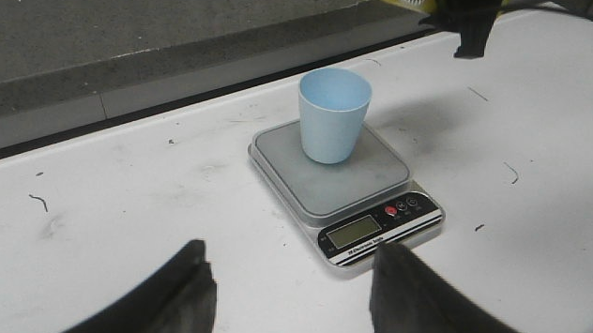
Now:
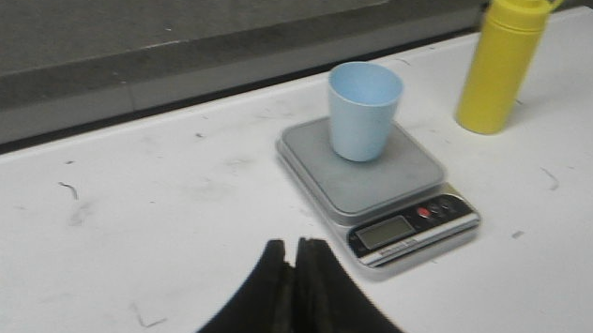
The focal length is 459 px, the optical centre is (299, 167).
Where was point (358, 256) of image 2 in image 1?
[328, 256]
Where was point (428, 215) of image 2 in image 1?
[395, 213]
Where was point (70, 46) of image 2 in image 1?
[40, 57]
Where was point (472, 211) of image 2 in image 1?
[436, 207]
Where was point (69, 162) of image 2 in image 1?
[39, 174]
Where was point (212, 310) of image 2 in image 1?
hidden
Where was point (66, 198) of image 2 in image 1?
[36, 210]
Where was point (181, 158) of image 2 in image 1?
[155, 164]
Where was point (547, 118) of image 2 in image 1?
[511, 114]
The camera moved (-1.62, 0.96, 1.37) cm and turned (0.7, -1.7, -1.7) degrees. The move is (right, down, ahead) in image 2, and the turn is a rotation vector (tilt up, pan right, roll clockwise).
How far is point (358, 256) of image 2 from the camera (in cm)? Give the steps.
Match in image 1: (328, 256)
Lens distortion: small
Corrected for the turn = (328, 256) rotated by (-0.7, 1.7, 1.7) degrees = (339, 263)
Shift in x = 339 - 358 = -19 px
Pixels from centre = 339 - 299 = 40 px
Depth = (focal length × move right - pixels from centre × move ahead) / shift = (459 × (-1.62) - 40 × 1.37) / (-19) = (-743.58 - 54.8) / (-19) = -798.38 / (-19) = 42.0 cm
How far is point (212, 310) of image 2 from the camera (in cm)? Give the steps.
Match in image 1: hidden, so can't triangulate
Estimated depth ≈ 39.8 cm
